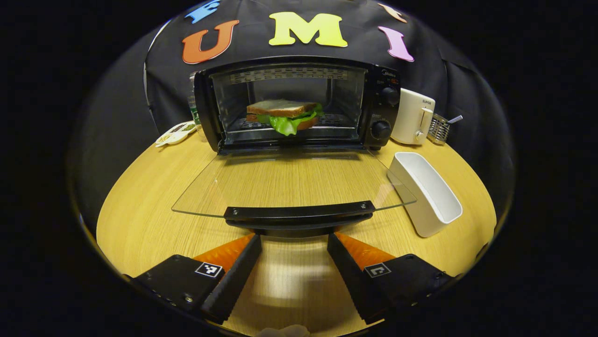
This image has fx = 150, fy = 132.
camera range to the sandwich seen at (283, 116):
8.6 in
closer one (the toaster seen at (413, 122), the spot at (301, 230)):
The spot at (301, 230)
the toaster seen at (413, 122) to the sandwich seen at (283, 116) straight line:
11.0 in
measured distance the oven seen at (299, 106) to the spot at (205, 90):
6.2 in
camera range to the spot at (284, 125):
8.5 in
